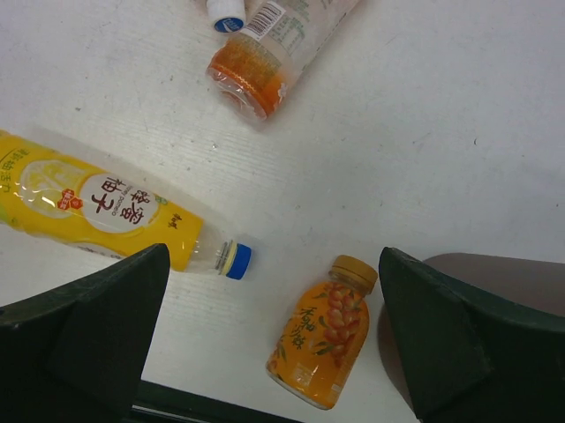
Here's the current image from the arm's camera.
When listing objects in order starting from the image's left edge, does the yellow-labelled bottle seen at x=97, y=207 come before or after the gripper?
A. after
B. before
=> B
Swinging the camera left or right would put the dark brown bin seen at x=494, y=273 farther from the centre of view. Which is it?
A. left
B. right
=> A
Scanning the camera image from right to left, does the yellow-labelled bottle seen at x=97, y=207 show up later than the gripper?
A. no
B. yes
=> B
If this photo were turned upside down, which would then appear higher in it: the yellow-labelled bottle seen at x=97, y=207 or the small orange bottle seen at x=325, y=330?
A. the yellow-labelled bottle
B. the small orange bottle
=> B
